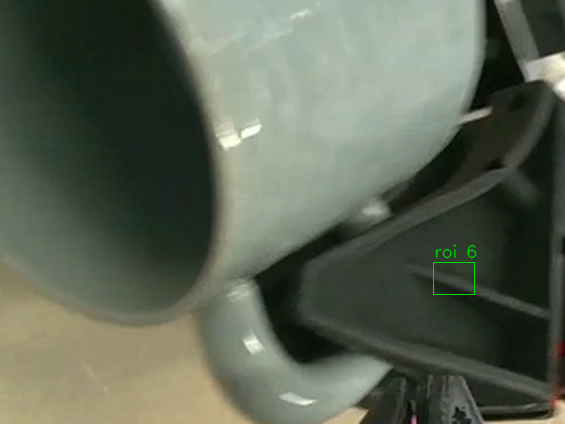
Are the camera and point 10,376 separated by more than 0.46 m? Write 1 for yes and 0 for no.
0
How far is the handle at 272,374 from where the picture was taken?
Close to 0.169 m.
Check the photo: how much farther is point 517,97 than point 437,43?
Around 0.072 m, I think.
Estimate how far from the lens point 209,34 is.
Around 0.128 m.
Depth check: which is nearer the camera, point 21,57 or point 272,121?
The nearer one is point 272,121.
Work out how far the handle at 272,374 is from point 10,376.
I'd say 0.099 m.
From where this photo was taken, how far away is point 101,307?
Around 0.171 m.
